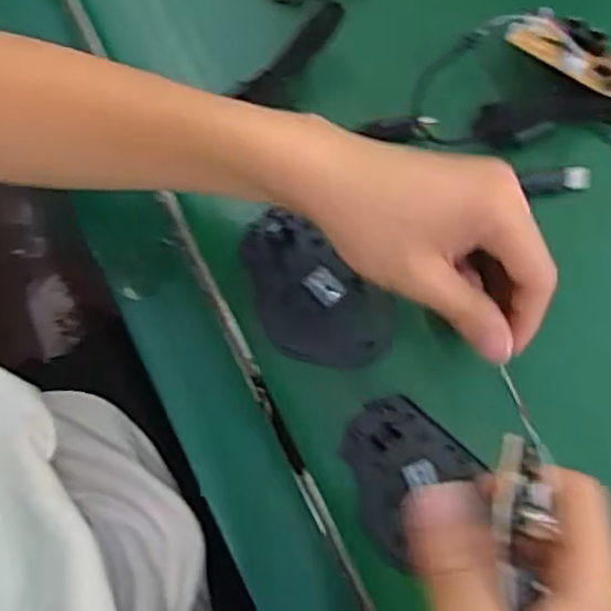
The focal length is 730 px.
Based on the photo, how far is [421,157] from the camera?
1.110 ft

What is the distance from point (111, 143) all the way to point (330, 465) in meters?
0.214

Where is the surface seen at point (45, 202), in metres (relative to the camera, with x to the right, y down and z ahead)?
(-0.418, -0.166, 1.180)

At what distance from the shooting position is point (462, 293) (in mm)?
341

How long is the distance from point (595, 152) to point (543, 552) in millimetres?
301

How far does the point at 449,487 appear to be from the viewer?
26.1 centimetres

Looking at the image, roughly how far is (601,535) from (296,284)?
23.3 centimetres

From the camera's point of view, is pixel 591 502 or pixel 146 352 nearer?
pixel 591 502

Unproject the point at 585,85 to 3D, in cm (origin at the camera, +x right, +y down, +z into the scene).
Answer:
(17.5, -13.8, 45.7)

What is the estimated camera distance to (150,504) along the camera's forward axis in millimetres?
546

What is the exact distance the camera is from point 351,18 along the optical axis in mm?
698

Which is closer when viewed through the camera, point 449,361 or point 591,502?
point 591,502

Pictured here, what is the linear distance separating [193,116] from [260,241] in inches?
4.97

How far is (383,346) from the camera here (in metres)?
0.436

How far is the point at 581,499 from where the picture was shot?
11.04 inches

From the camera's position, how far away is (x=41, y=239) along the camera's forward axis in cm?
117.3

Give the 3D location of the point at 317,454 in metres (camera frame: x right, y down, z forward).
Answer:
(0.007, 0.087, 0.426)

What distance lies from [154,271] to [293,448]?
0.450 ft

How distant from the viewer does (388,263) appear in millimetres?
333

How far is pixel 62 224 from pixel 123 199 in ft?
2.543
